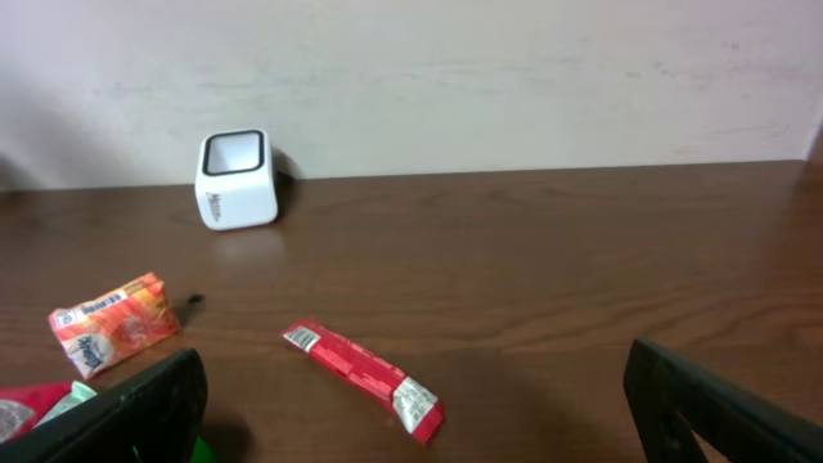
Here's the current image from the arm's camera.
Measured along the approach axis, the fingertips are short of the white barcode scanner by 37.5 cm.
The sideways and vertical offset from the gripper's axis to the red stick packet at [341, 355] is 4.8 cm to the left and 13.4 cm down.
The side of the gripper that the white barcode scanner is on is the left.
